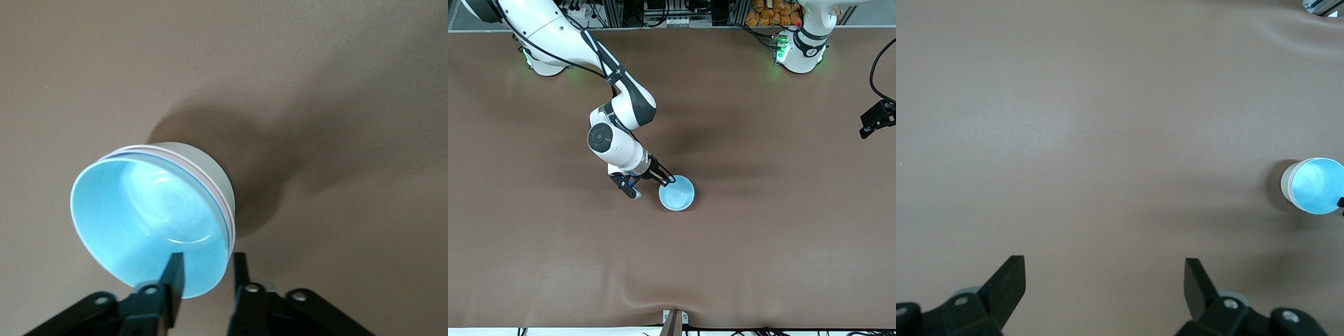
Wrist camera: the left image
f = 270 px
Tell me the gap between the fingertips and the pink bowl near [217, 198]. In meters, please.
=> 0.045 meters.
